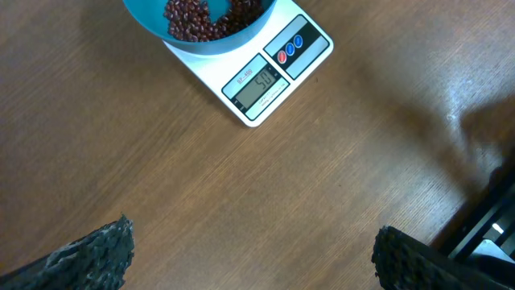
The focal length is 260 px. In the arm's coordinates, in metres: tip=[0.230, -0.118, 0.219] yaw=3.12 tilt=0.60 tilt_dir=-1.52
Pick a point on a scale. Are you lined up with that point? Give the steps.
Scale: at (253, 76)
Spot straight below the gripper: (266, 199)
Offset right in the picture ≈ -0.016 m
Offset up in the picture ≈ 0.151 m
Picture right, in the arm's axes = (cos(yaw), sin(yaw)) = (cos(3.12), sin(3.12)) = (-1.000, 0.022)
Picture up, in the arm's axes = (-sin(yaw), cos(yaw)) = (-0.022, -1.000)
Move = offset right × picture right + offset up × picture up = -0.016 × (-1.000, 0.022) + 0.151 × (-0.022, -1.000) = (0.013, -0.151) m
New position = tip + move = (0.230, -0.118) + (0.013, -0.151) = (0.243, -0.269) m
Length of the move = √(0.013² + (-0.151)²) = 0.152 m
Lined up (within 0.02 m)? 0.152 ≥ 0.02, so no
